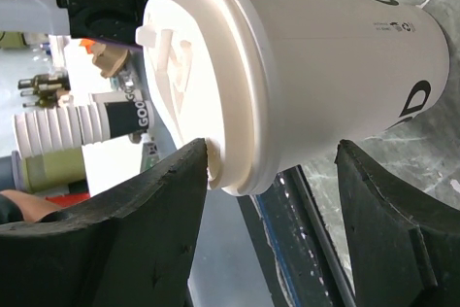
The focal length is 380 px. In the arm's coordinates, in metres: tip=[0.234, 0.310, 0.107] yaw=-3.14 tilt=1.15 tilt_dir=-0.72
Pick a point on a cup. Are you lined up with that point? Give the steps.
Cup: at (274, 73)
Spot straight below the gripper: (401, 121)
Offset right in the picture ≈ 0.023 m, ignoring height (the point only appears left of the landing spot because of the viewpoint)
Offset up in the picture ≈ 0.033 m
Picture right, in the arm's axes = (cos(yaw), sin(yaw)) = (cos(-3.14), sin(-3.14)) = (-1.000, -0.002)
Picture up, in the arm's axes = (-sin(yaw), cos(yaw)) = (0.002, -1.000)
Move = offset right * picture right + offset up * picture up = 0.023 * (-1.000, -0.002) + 0.033 * (0.002, -1.000) = (-0.023, -0.033) m
Goal = tip + move = (0.234, 0.310) + (-0.023, -0.033) = (0.211, 0.277) m
Length of the move = sqrt((-0.023)^2 + (-0.033)^2) = 0.040 m
Lined up (within 0.02 m)? 0.040 >= 0.02, so no
